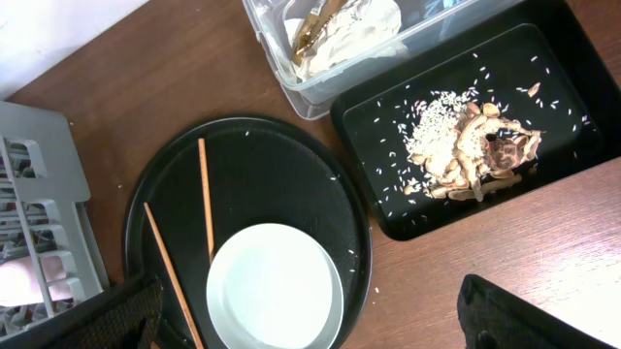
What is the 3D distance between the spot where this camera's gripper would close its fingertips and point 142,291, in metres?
0.046

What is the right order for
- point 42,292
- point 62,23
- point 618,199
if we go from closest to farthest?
1. point 618,199
2. point 42,292
3. point 62,23

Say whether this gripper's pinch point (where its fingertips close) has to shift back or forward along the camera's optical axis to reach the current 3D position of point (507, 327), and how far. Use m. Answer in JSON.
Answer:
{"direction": "back", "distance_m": 0.023}

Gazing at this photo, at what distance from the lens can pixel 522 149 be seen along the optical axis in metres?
0.352

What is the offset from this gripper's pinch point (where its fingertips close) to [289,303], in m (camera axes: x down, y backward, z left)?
(0.136, -0.317, 0.024)

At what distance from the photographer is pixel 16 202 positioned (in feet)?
1.347

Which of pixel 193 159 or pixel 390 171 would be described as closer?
pixel 390 171

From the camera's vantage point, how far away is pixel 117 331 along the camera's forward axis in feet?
0.248

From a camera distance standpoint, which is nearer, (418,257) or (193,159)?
(418,257)

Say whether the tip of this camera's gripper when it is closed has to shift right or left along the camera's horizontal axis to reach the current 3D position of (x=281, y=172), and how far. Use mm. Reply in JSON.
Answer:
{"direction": "left", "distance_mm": 35}

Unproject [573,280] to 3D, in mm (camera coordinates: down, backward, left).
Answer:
(116, -339, -289)

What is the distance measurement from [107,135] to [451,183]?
521mm

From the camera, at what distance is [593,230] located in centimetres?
33.8

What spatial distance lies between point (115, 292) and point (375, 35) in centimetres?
38.2

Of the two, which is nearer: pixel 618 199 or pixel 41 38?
pixel 618 199

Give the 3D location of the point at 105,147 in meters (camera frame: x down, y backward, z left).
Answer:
(-0.042, -0.509, 0.330)

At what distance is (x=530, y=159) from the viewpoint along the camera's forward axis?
0.352 metres

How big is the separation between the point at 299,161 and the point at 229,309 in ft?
0.718

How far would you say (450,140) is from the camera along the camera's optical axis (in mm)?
374

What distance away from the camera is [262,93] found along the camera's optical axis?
446mm

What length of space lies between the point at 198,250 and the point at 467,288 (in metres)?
0.422

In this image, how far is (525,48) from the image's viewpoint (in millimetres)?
366

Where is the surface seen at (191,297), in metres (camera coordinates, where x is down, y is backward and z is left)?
(0.177, -0.450, 0.167)

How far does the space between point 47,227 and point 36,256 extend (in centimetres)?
4.5

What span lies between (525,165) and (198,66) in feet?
1.501

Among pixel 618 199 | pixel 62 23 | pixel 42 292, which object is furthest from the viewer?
pixel 62 23

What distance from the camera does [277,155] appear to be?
43.0cm
